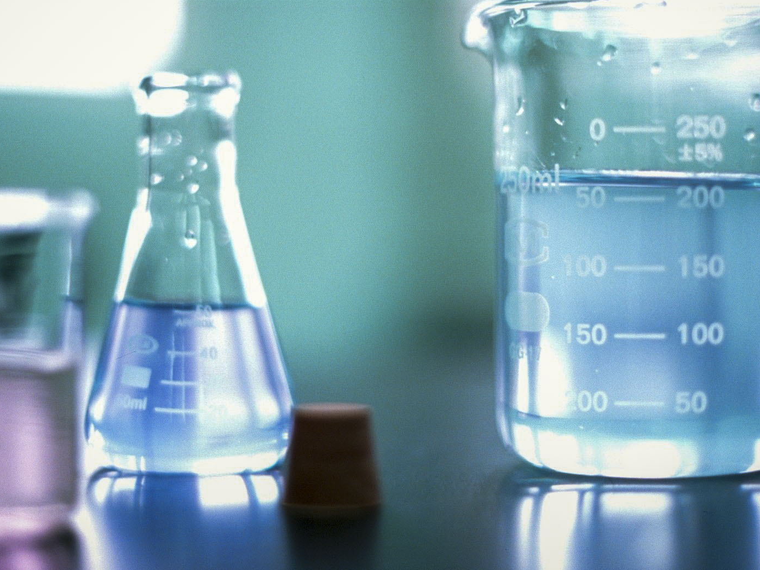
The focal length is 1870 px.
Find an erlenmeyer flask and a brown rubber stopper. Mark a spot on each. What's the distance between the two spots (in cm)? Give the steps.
Erlenmeyer flask: pixel (186, 305), depth ~ 41.2 cm
Brown rubber stopper: pixel (330, 461), depth ~ 38.2 cm
Difference in the image plane ~ 4.4 cm
Depth difference = 41.2 - 38.2 = 3.0 cm
Distance = sqrt(difference in the image plane**2 + depth difference**2) = sqrt(4.4**2 + 3.0**2) = 5.3 cm
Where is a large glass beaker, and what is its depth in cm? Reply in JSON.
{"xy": [653, 226], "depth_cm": 39.4}
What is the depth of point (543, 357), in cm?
40.1
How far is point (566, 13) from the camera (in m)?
0.403
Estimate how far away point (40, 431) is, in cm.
34.8
